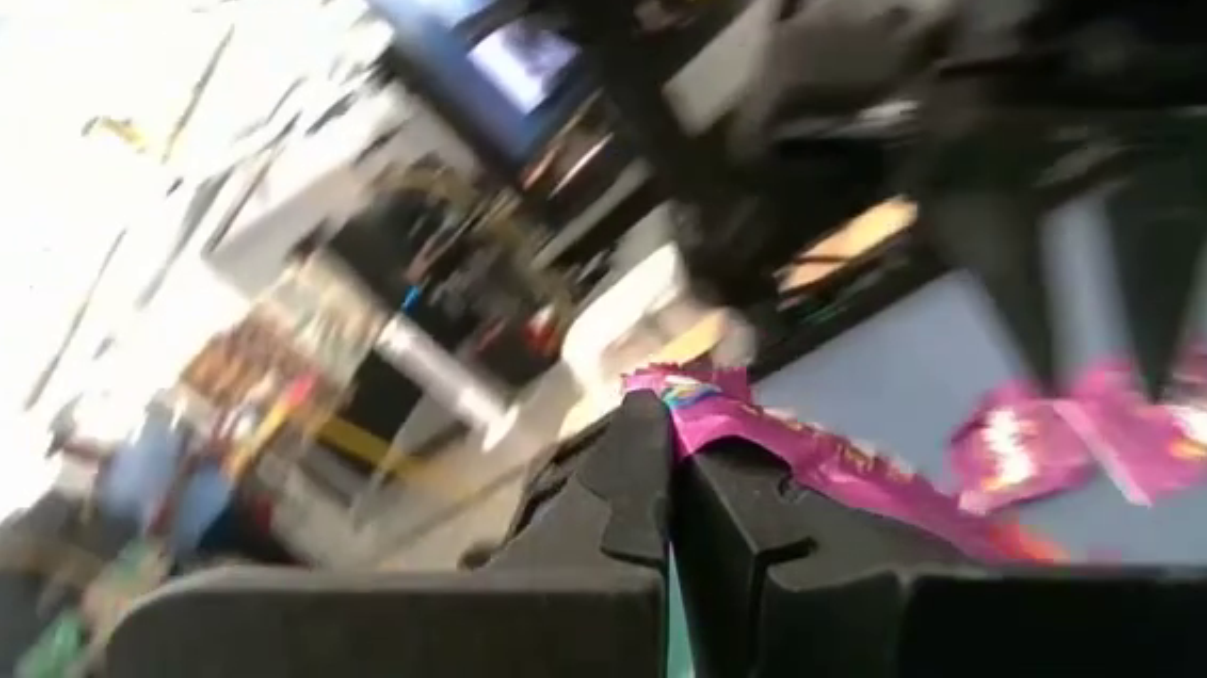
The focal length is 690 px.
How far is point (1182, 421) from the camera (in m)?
0.32
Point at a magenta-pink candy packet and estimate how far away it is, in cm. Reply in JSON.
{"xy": [1020, 457], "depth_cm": 36.8}
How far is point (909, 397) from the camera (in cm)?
47.7
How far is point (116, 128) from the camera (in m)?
3.62
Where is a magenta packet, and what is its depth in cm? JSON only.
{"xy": [1161, 444], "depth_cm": 31.8}
